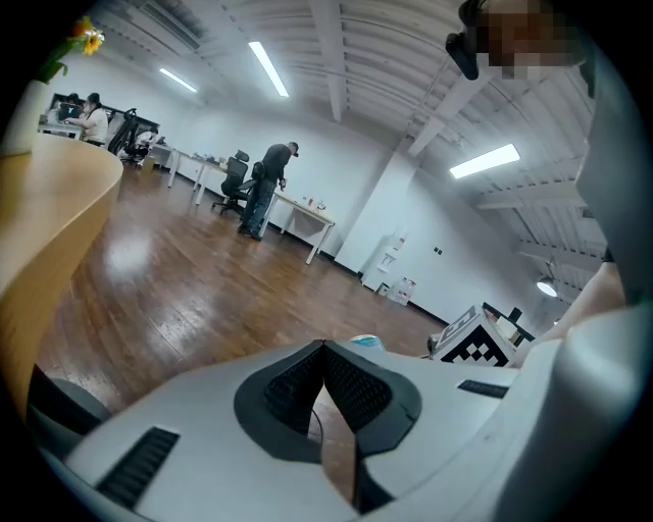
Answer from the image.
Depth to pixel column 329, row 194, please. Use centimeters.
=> approximately 297 centimeters
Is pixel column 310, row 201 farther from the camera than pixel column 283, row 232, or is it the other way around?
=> pixel column 283, row 232
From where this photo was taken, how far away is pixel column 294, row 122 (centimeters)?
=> approximately 269 centimeters
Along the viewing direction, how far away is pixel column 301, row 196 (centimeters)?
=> approximately 305 centimeters
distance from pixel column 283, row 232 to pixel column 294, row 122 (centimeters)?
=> approximately 249 centimeters
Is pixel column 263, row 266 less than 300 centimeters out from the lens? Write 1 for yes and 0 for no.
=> 1
